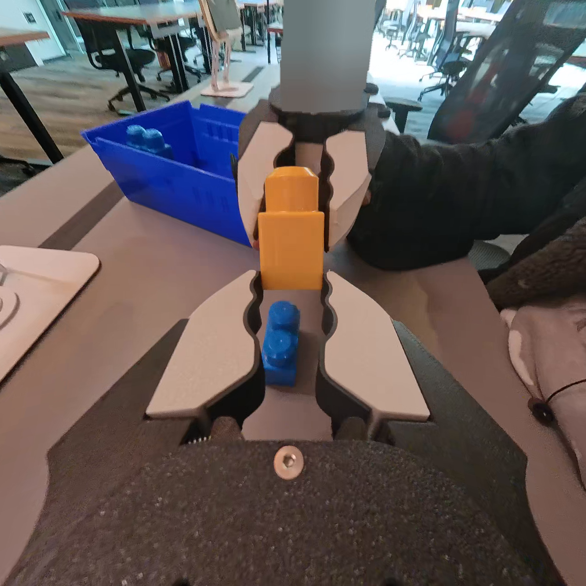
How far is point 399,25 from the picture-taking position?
14.880 feet

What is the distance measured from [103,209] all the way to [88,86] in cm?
471.6

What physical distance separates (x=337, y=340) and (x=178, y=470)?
0.180 ft

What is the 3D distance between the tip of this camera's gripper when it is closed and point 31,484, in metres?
0.246

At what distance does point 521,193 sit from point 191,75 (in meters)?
5.184

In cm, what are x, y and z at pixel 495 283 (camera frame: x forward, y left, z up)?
(30.7, -25.3, 1.1)

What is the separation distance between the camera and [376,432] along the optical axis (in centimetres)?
6.4

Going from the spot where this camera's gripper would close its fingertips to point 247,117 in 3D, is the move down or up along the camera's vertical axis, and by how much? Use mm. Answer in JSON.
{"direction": "up", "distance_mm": 115}

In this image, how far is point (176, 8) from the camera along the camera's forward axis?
279.9cm

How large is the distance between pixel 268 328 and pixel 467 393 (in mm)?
174

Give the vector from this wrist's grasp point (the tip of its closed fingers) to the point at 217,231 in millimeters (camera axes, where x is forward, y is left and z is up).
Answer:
(218, 110, 82)

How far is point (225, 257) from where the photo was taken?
0.343 metres

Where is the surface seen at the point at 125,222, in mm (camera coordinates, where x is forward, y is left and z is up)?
(381, 260, 109)

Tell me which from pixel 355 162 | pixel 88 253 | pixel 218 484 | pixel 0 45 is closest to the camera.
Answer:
pixel 218 484

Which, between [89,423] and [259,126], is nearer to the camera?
[89,423]

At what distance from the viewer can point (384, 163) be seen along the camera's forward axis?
0.283 m

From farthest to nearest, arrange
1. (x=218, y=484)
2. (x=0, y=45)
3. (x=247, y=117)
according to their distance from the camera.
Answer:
(x=0, y=45) > (x=247, y=117) > (x=218, y=484)

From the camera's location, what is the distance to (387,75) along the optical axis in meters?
4.250

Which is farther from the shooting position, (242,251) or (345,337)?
(242,251)

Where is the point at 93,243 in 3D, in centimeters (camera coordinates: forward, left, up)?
(34.9, 28.3, 7.0)

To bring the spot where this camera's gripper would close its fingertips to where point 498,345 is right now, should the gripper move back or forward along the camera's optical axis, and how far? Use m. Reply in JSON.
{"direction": "forward", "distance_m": 0.127}

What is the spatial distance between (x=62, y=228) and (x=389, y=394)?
1.614 feet

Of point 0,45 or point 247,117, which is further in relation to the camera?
point 0,45

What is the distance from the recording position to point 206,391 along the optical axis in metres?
0.066

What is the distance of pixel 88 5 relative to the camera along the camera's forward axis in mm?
2431

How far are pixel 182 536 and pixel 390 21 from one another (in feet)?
24.103

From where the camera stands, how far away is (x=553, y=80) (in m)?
3.122
